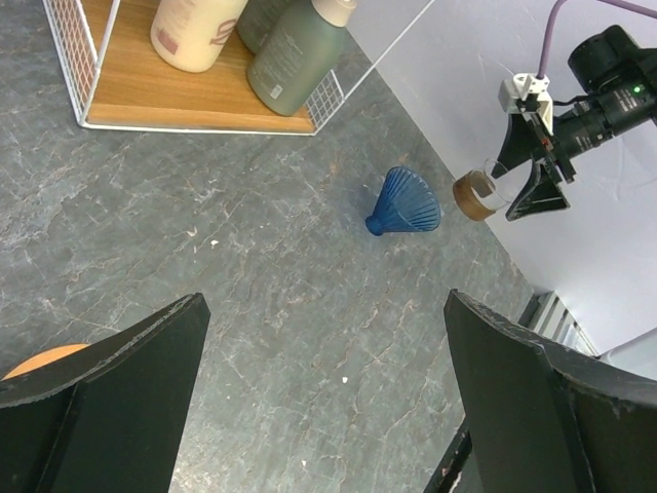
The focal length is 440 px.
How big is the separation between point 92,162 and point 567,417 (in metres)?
0.451

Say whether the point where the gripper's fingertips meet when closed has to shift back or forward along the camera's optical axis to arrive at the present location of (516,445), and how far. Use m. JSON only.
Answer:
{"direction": "back", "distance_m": 0.055}

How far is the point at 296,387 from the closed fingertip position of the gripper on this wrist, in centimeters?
32.3

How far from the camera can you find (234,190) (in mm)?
507

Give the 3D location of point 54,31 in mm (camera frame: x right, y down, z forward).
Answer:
(-284, -224, 458)

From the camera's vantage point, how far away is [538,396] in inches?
3.29

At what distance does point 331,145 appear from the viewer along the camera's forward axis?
25.40 inches

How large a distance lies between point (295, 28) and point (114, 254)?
0.313 meters

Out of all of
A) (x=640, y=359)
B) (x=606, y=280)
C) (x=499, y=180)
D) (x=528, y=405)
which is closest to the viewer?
(x=528, y=405)

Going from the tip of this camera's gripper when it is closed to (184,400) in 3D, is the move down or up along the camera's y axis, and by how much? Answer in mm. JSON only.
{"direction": "down", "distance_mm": 24}

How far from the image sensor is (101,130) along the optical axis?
44.3 cm

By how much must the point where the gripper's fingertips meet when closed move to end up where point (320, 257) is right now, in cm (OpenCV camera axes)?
(-0.8, -0.6, 39.0)

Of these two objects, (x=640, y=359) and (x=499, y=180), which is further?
(x=499, y=180)

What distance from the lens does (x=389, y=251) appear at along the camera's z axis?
0.620 metres

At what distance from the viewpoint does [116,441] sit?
3.37 inches

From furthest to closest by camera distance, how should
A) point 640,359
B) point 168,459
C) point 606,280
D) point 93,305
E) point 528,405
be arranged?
point 606,280 → point 640,359 → point 93,305 → point 168,459 → point 528,405

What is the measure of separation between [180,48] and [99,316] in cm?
30.6

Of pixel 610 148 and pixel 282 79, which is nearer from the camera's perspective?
pixel 282 79

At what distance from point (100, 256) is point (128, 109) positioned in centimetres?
16.4

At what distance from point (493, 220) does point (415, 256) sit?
278mm

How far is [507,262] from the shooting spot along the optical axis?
795 mm

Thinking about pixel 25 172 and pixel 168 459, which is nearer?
pixel 168 459

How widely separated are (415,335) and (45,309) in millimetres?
413

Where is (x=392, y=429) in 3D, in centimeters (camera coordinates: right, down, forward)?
(7.2, 20.5, 49.4)

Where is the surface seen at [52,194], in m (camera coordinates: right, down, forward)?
(-0.243, -0.046, 0.389)

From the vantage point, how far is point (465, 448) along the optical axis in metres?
0.548

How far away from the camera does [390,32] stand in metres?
0.824
